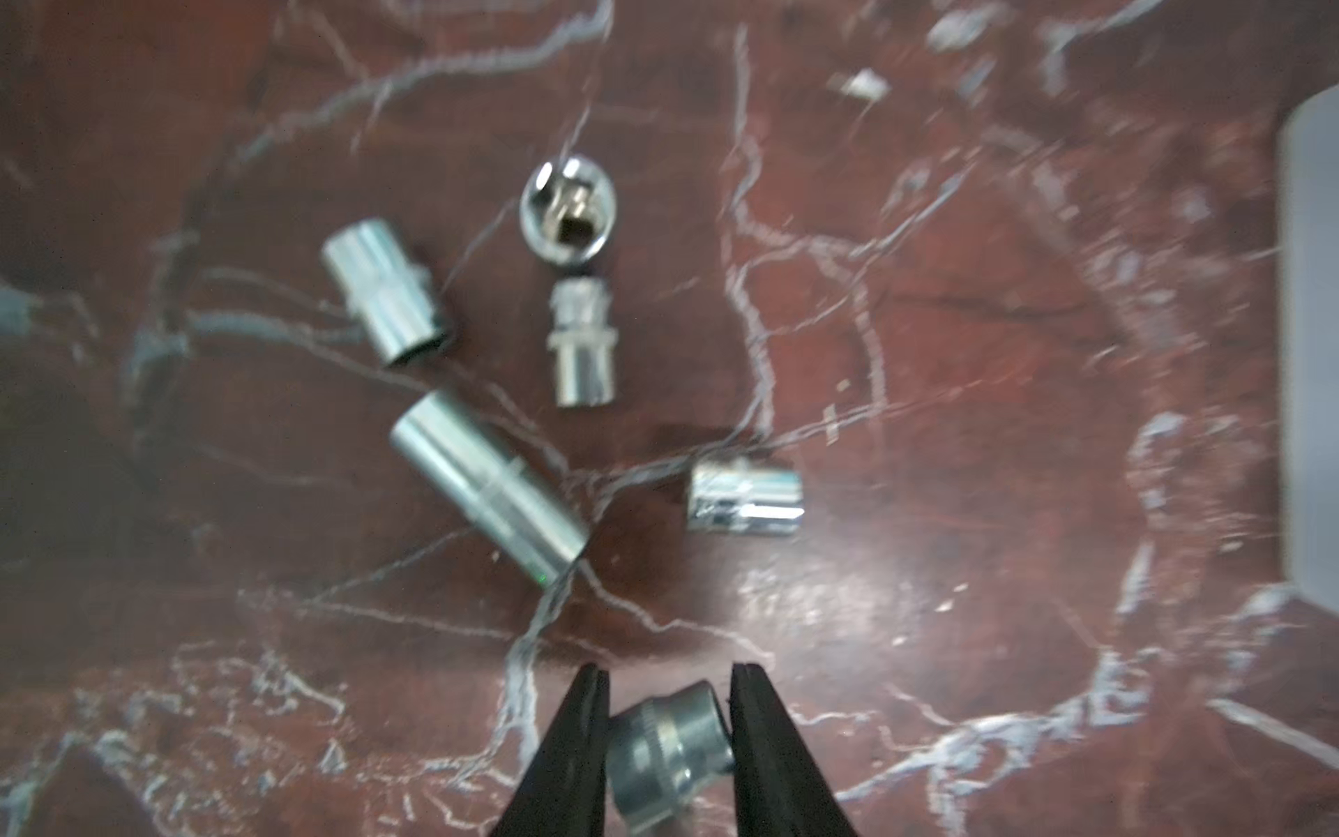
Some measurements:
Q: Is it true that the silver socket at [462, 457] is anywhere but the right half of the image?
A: yes
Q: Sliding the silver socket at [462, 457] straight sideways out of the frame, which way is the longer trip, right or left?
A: right
